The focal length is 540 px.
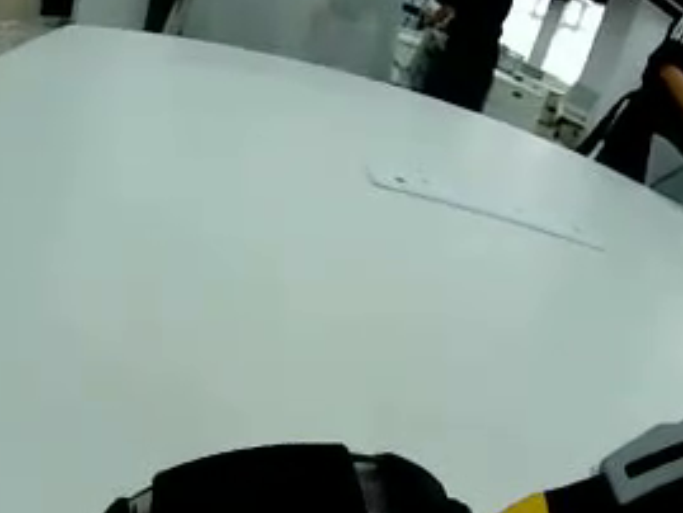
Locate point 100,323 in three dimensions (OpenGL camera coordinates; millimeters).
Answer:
(-107, -28, -222)

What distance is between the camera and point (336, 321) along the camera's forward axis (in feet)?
0.922

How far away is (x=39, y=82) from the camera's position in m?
0.510

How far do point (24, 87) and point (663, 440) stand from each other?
60.6 centimetres

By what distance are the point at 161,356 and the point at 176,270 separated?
2.72 inches

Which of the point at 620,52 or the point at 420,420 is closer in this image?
the point at 420,420

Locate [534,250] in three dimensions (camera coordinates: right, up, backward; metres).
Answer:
(0.182, 0.009, -0.488)

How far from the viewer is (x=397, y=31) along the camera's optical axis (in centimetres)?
112.9

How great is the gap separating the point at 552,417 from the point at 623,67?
6154 millimetres

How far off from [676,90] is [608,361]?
4.508 ft

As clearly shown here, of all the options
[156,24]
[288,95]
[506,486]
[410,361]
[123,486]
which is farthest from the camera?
[156,24]

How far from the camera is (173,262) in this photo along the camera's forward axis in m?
0.283

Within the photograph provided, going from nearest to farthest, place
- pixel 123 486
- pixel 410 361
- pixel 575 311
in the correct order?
pixel 123 486 → pixel 410 361 → pixel 575 311

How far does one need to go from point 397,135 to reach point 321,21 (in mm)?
528

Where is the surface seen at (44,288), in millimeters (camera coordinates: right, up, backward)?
(-141, -12, -229)

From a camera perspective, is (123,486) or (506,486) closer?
(123,486)

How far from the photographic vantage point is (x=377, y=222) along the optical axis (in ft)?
1.360

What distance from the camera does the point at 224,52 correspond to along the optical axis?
906 millimetres

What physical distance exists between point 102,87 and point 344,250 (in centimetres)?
36.9

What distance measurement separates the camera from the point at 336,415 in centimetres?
22.0

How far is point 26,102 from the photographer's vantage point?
0.445 m

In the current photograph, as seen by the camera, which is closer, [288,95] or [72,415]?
[72,415]

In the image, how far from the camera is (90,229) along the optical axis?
0.284 metres
